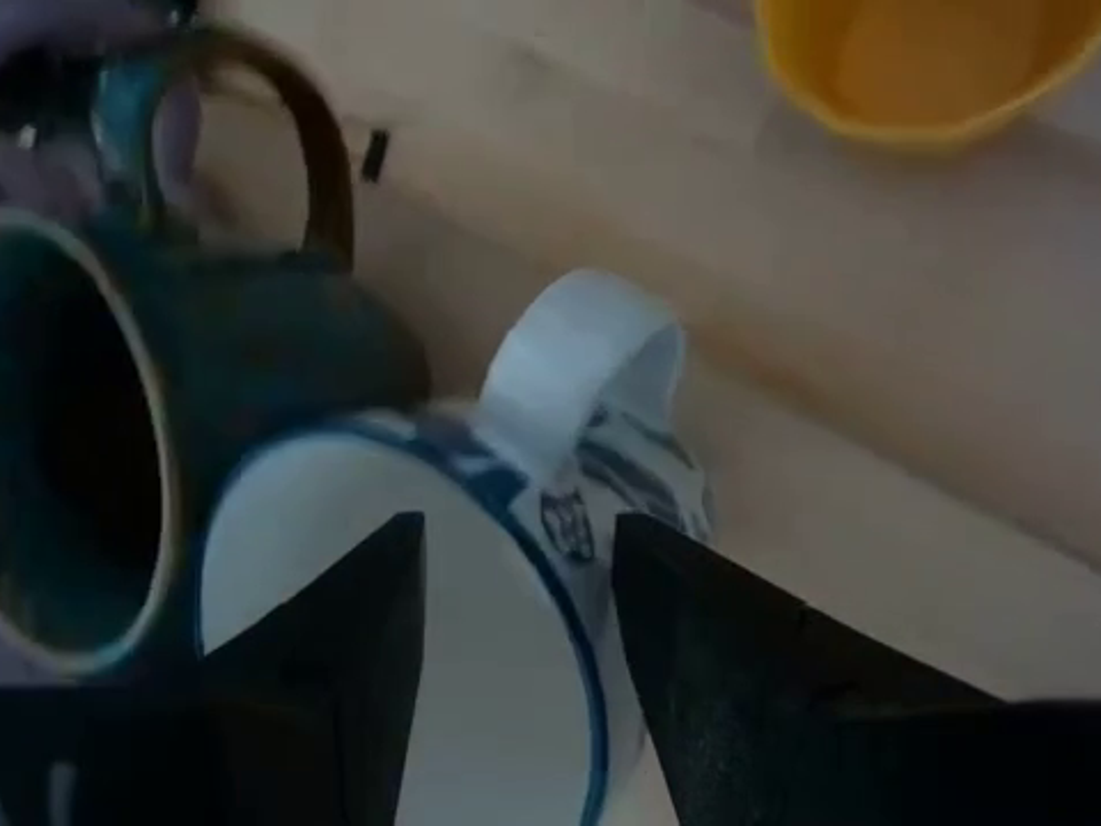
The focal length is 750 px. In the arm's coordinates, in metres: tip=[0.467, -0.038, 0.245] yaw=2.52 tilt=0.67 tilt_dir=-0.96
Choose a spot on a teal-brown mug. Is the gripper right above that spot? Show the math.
Teal-brown mug: at (56, 368)
Going straight down, the gripper lands at: (535, 549)
Error right in the image ≈ -0.135 m
Error up in the image ≈ 0.022 m
Image right, in the arm's axes = (cos(yaw), sin(yaw)) = (cos(2.52), sin(2.52)) = (-0.813, 0.582)
Image up, in the arm's axes = (-sin(yaw), cos(yaw)) = (-0.582, -0.813)
Move = error right * image right + error up * image up = -0.135 * (-0.813, 0.582) + 0.022 * (-0.582, -0.813) = (0.097, -0.096) m
Target = tip + move = (0.467, -0.038) + (0.097, -0.096) = (0.564, -0.134) m
Length of the move = sqrt(0.097^2 + (-0.096)^2) = 0.136 m
Lined up (within 0.02 m)? 0.136 >= 0.02, so no
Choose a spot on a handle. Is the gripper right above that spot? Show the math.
Handle: at (590, 354)
Going straight down, the gripper lands at: (535, 549)
Error right in the image ≈ -0.001 m
Error up in the image ≈ 0.027 m
Image right, in the arm's axes = (cos(yaw), sin(yaw)) = (cos(2.52), sin(2.52)) = (-0.813, 0.582)
Image up, in the arm's axes = (-sin(yaw), cos(yaw)) = (-0.582, -0.813)
Move = error right * image right + error up * image up = -0.001 * (-0.813, 0.582) + 0.027 * (-0.582, -0.813) = (-0.015, -0.023) m
Target = tip + move = (0.467, -0.038) + (-0.015, -0.023) = (0.452, -0.061) m
Length of the move = sqrt((-0.015)^2 + (-0.023)^2) = 0.027 m
Lined up (within 0.02 m)? 0.027 >= 0.02, so no
